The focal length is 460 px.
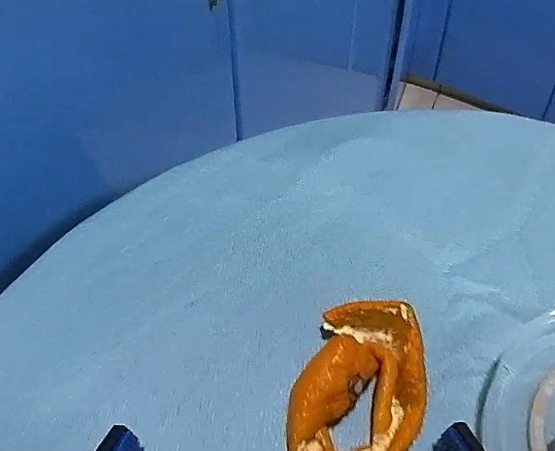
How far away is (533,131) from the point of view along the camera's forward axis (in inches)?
9.45

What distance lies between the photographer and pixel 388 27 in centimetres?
91.1

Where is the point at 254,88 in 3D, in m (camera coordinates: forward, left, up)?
(0.437, 0.022, 0.135)

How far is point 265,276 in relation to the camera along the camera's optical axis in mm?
166

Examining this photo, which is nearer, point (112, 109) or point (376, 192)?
point (376, 192)

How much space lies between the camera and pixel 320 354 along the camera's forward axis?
0.129 meters

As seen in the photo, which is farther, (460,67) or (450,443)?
(460,67)

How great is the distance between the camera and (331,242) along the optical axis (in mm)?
176

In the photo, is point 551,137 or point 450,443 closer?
point 450,443

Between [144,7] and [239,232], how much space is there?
0.175 meters

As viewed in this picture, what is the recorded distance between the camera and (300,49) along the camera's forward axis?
0.512 metres

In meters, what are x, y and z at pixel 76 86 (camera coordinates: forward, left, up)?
(0.231, 0.109, 0.081)

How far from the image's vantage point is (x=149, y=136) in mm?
312

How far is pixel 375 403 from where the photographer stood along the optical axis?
120mm

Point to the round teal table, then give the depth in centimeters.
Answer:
[259,241], 17.8 centimeters

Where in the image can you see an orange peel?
(359, 414)

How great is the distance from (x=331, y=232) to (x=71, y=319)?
4.12 inches

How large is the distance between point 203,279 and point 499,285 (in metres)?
0.111

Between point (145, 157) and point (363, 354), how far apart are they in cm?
23.9
